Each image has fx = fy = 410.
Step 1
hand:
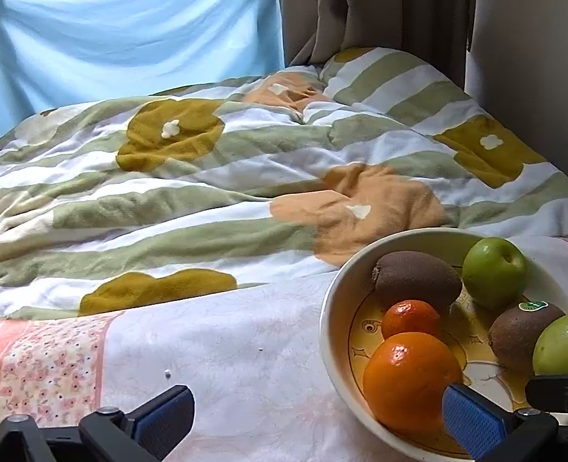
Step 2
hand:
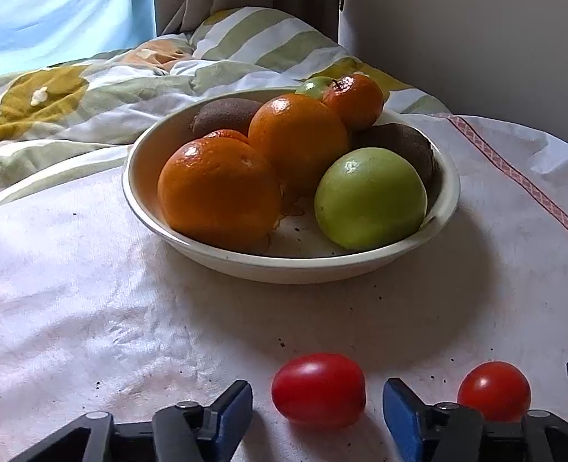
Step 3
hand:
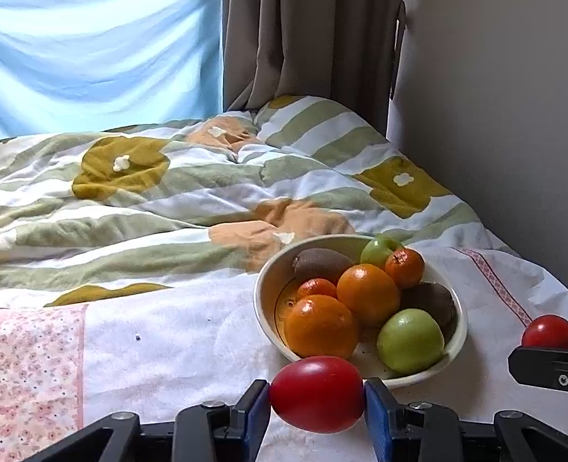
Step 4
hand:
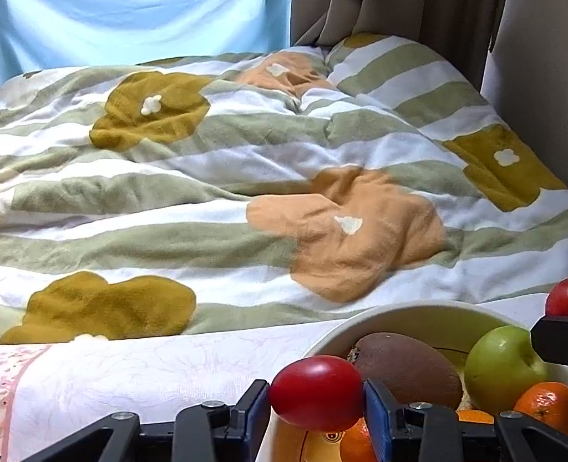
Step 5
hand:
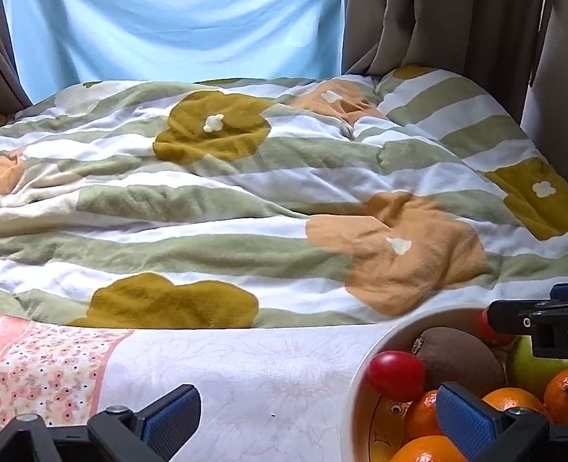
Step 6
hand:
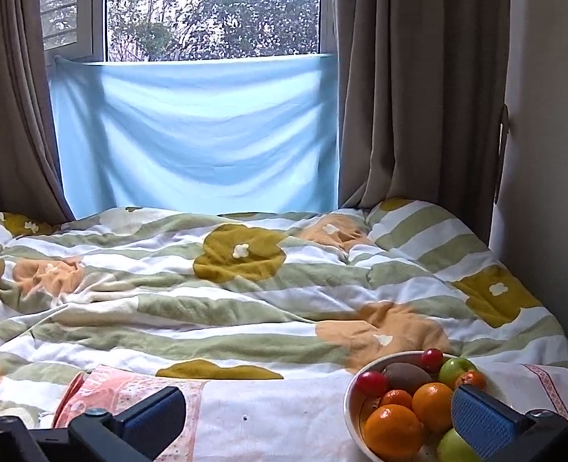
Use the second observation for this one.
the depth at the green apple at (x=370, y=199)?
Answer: about 19.1 cm
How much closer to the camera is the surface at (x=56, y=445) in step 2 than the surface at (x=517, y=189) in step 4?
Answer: 57.3 cm
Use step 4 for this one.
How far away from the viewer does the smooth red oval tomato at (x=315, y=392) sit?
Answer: about 13.8 cm
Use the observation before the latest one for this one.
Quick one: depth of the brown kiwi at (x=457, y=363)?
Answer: about 23.0 cm
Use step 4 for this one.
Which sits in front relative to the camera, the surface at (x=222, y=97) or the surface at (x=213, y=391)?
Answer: the surface at (x=213, y=391)
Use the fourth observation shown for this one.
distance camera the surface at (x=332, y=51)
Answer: about 105.6 cm
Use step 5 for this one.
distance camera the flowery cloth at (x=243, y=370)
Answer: about 27.8 cm
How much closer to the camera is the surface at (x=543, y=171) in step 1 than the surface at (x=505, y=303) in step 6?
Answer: 23.3 cm
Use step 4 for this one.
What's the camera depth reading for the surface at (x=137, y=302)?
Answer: about 49.6 cm
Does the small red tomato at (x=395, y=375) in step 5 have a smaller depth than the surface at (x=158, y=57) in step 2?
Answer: yep
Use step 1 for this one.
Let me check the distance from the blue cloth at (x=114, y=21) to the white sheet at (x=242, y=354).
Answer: about 134.1 cm
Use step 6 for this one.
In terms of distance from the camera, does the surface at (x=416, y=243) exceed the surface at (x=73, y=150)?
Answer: nope
